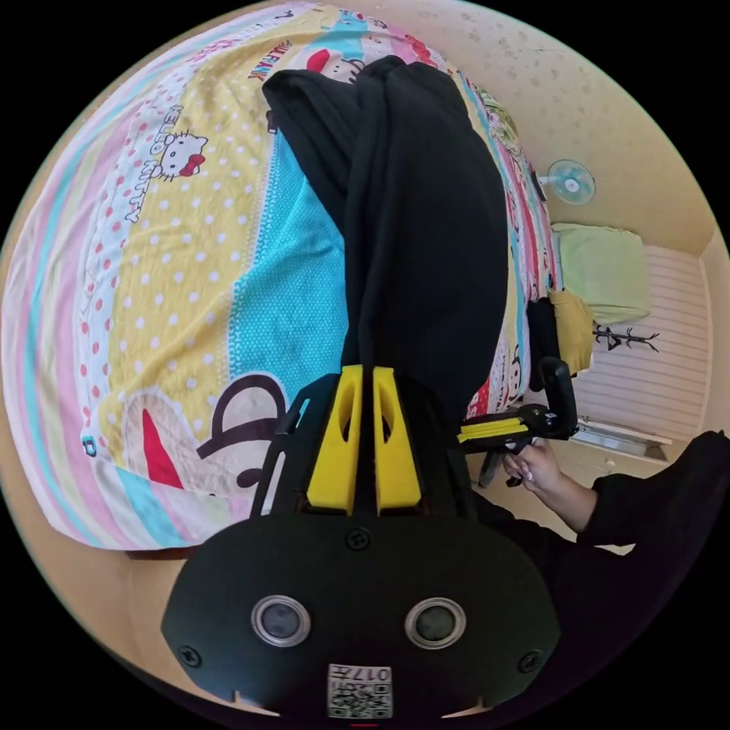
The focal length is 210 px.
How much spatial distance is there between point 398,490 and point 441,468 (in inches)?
0.70

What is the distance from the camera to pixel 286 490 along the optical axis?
0.202 feet

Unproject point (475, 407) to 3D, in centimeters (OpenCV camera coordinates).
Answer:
(18.5, 6.2, 34.8)

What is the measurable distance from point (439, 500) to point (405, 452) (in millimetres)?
22

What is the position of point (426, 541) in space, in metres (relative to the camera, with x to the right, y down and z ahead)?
(0.015, 0.044, 0.045)

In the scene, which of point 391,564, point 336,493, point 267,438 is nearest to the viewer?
point 391,564

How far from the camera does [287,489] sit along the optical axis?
0.06 meters

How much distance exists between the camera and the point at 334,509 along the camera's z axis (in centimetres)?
5.9

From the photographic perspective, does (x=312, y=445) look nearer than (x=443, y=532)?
No

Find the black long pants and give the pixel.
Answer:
(414, 220)

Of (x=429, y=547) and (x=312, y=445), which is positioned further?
(x=312, y=445)

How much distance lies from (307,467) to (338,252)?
6.88 inches

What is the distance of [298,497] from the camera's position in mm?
60

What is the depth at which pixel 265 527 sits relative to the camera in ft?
0.15

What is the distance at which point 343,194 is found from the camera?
149 millimetres

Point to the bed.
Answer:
[175, 251]

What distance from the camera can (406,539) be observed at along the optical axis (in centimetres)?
4.5

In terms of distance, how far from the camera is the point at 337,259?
0.572ft

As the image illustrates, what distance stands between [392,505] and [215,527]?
0.612 ft

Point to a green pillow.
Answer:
(601,270)
